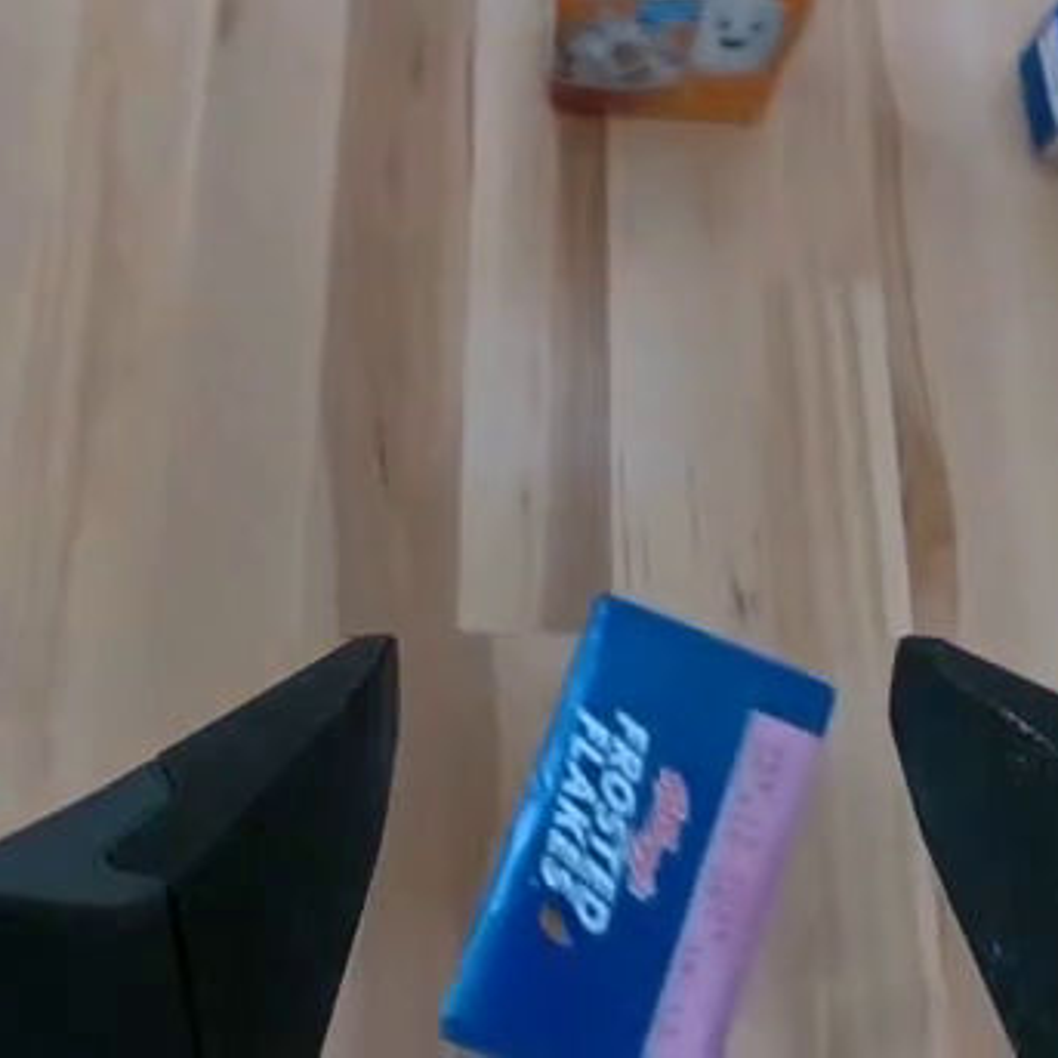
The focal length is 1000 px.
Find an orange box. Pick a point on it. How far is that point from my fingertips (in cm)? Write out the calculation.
Where the fingertips would meet: at (660, 685), depth ~ 11.0 cm
Orange box: at (680, 20), depth ~ 28.9 cm
Ahead = object depth - fingertip depth = 28.9 - 11.0 = 17.9 cm
Right of the fingertips ~ 2.2 cm
Down from the fingertips ~ -16.2 cm
Total distance = sqrt(ahead**2 + right**2 + down**2) = sqrt(17.9**2 + 2.2**2 + (-16.2)**2) = 24.2 cm
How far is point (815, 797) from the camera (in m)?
0.277
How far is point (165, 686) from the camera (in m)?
0.274
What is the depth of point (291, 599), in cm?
28.2
